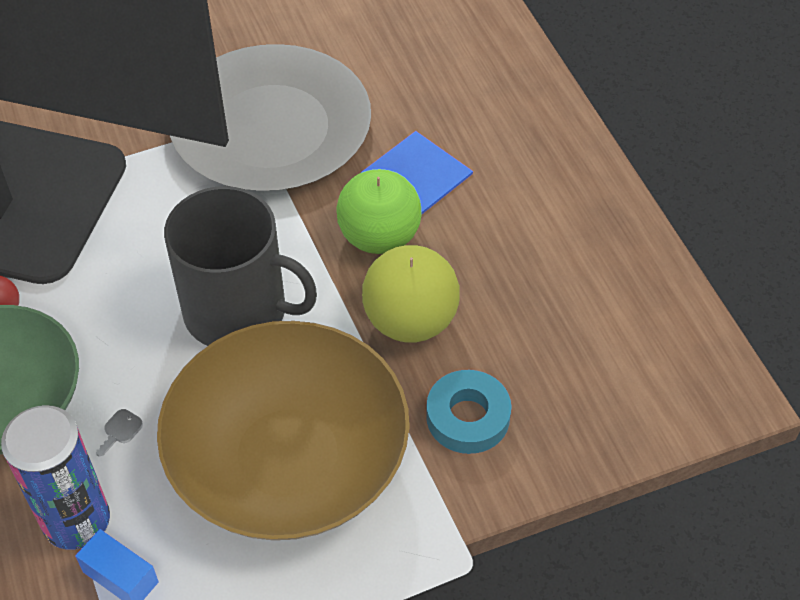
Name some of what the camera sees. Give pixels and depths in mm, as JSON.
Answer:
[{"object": "key", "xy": [120, 429], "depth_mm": 1047}, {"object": "bowl", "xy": [283, 430], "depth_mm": 1046}]

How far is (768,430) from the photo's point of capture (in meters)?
1.052

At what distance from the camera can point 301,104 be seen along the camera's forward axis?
4.155ft

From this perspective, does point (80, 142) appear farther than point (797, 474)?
No

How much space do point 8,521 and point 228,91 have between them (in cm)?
48.7

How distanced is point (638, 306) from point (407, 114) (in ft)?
1.018

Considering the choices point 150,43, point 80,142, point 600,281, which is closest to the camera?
point 150,43

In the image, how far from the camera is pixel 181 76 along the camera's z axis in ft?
3.248

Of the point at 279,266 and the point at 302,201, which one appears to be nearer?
the point at 279,266

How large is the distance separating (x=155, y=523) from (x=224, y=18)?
58.6 cm

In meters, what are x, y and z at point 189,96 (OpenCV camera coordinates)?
(-0.166, -0.160, 1.006)

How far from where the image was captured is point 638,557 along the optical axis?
176.8 centimetres

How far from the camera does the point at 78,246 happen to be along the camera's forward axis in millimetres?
1153

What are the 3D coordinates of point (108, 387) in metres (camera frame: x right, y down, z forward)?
(-0.245, 0.074, 1.076)

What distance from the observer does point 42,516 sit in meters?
0.942

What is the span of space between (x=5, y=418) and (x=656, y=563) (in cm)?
101.8

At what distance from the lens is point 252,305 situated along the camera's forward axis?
41.60 inches

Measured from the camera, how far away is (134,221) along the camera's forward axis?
118.3 centimetres
